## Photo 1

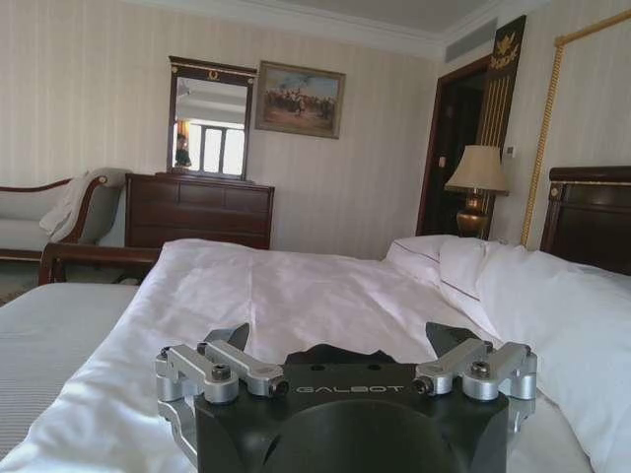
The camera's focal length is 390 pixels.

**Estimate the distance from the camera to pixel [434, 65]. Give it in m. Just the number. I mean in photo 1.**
3.82

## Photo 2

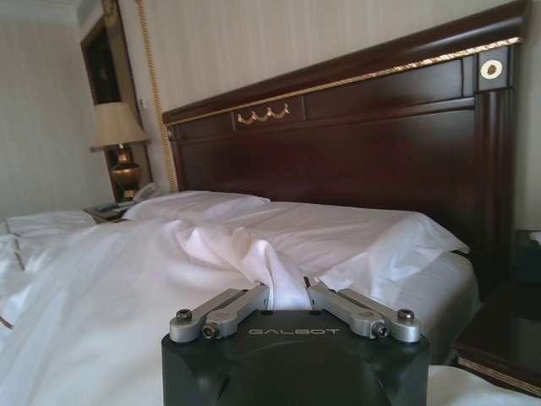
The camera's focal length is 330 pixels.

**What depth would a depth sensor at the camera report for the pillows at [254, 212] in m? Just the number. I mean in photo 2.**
1.25

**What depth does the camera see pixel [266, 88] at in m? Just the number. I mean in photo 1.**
3.51

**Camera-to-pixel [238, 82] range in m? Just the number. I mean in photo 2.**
1.64

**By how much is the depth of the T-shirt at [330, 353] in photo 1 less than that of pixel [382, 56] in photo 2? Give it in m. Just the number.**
0.33

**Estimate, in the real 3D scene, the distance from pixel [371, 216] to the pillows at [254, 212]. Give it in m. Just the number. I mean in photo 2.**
0.44

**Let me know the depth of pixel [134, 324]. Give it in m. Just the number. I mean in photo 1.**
0.81

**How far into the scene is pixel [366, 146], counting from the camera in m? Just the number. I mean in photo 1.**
3.81

